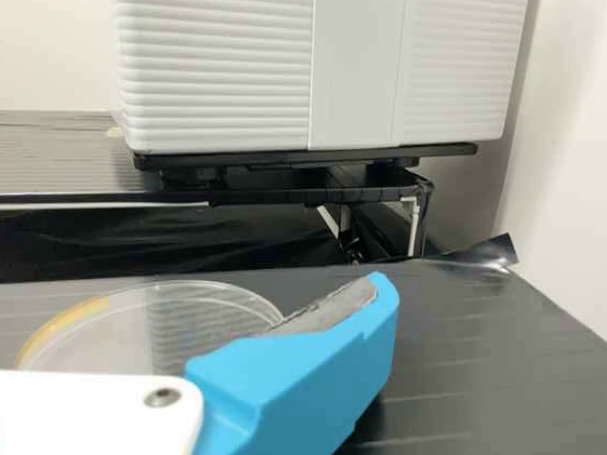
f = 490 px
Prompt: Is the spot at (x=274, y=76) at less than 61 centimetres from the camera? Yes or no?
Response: yes

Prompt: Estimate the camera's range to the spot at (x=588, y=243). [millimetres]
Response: about 369 millimetres

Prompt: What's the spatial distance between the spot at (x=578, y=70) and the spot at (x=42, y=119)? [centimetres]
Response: about 76.6 centimetres

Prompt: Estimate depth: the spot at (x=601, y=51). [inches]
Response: about 13.5 inches

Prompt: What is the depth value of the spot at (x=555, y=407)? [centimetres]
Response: about 15.2 centimetres

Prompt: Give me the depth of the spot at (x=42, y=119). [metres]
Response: about 0.802 metres

